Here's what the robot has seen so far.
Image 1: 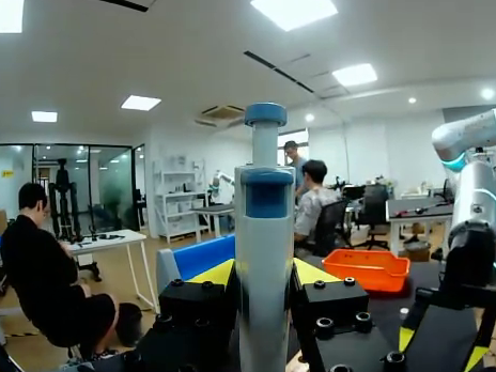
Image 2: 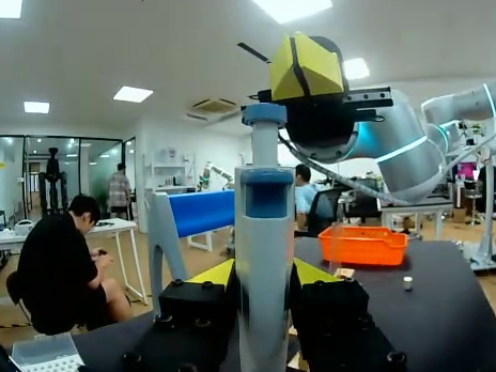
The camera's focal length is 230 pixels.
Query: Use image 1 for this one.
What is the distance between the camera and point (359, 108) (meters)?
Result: Approximately 4.20 meters
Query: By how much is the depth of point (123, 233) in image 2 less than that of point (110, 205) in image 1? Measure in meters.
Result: 0.70 meters
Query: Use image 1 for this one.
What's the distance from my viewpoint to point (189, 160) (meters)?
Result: Approximately 5.32 meters
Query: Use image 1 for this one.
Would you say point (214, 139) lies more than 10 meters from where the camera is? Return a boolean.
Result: False
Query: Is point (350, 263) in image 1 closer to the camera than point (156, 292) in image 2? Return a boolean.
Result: False
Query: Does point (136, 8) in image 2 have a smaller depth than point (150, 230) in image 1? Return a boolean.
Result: True
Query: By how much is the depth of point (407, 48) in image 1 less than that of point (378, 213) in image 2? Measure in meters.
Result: 0.79 meters
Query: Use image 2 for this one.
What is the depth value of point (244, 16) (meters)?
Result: Approximately 1.78 meters
